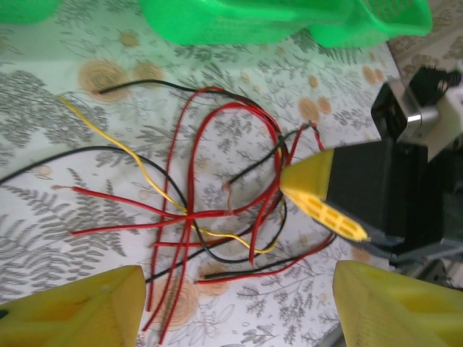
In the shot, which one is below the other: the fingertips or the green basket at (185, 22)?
the fingertips

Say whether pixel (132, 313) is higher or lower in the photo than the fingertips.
lower

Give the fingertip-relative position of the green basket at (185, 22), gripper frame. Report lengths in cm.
4.5 to the left, then 8.5 up, then 20.9 forward

